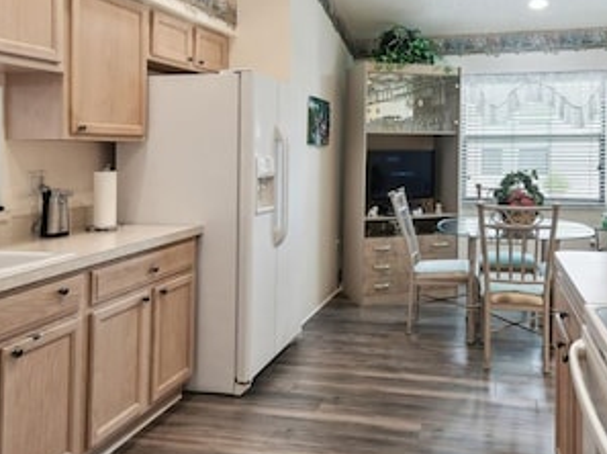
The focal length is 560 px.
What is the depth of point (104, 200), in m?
2.920
